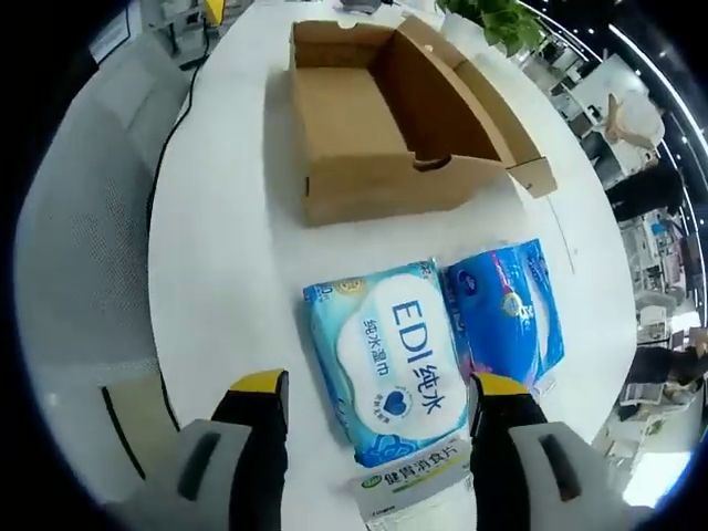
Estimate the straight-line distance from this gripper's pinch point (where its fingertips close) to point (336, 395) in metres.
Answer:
0.040

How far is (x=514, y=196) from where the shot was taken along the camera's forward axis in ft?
0.916

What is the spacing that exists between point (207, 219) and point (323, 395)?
0.606 feet

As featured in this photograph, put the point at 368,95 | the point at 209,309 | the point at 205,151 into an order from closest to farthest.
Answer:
the point at 209,309 → the point at 205,151 → the point at 368,95

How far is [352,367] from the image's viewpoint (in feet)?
0.397

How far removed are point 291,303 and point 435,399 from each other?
0.127 metres

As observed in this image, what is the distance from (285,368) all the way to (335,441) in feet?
0.252

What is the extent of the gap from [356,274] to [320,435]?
142 millimetres

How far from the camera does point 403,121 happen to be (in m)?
0.248

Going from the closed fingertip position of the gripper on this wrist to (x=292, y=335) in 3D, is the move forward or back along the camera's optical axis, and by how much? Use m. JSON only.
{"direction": "forward", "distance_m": 0.042}

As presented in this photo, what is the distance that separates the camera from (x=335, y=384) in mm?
126

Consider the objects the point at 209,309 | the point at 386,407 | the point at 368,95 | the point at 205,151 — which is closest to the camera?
the point at 386,407

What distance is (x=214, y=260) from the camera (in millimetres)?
166

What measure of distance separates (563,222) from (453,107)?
1.010ft

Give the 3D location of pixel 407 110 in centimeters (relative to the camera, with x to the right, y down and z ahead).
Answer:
(4.5, -20.2, 24.0)

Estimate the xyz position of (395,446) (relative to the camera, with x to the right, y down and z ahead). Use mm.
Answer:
(15, 115, 120)

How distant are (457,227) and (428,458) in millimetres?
235

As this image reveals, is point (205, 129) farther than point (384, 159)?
Yes

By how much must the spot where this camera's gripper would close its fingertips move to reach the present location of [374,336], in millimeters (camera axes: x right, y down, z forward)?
(-10, -18, 0)

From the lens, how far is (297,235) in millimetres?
189

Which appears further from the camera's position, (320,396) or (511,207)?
(511,207)

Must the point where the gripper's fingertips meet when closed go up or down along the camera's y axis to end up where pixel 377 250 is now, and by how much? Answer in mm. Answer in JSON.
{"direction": "up", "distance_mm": 73}

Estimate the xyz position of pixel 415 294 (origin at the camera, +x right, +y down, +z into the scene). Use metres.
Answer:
(0.026, 0.015, 0.140)

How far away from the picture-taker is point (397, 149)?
0.236 metres

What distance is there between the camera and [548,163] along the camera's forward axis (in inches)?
5.51

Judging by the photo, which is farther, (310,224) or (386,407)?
(310,224)

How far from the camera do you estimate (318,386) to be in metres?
0.165
